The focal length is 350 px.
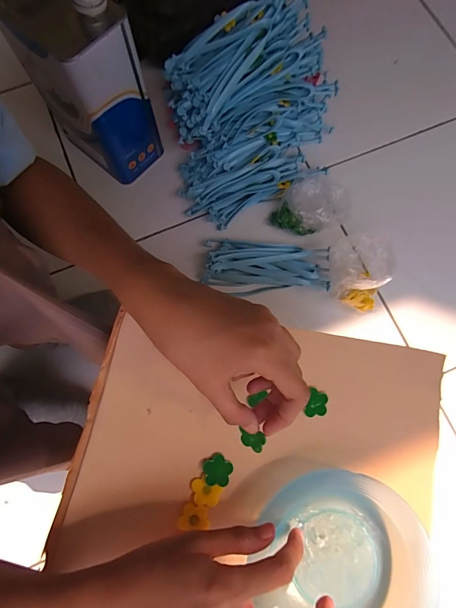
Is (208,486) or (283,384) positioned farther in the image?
(208,486)

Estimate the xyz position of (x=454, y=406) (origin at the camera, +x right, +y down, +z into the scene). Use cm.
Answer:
(34.5, 15.5, 52.8)

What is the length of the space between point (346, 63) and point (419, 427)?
2.975 ft

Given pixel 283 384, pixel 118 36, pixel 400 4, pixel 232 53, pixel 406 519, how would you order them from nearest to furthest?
pixel 283 384 < pixel 406 519 < pixel 118 36 < pixel 232 53 < pixel 400 4

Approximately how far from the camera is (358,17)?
30.36 inches

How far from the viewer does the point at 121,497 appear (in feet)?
0.89

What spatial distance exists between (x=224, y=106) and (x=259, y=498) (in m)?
0.51

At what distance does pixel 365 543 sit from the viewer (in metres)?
0.27

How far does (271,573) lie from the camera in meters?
0.22

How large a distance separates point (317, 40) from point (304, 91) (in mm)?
62

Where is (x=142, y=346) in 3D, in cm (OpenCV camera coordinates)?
(-7.4, 3.7, 30.1)

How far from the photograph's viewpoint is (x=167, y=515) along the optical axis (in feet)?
0.88

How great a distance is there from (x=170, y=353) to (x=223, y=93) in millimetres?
450

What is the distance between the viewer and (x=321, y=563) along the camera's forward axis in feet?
0.86

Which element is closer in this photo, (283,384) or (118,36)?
(283,384)

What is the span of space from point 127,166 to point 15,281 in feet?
1.35

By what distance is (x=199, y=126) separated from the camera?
521mm

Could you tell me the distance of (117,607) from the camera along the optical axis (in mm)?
203

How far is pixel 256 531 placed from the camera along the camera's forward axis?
23.8cm

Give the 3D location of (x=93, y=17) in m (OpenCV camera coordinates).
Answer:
(-0.152, -0.323, 0.392)

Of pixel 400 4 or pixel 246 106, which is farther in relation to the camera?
pixel 400 4

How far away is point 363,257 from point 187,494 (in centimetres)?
43.6

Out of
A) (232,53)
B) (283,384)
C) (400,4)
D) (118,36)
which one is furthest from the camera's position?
(400,4)
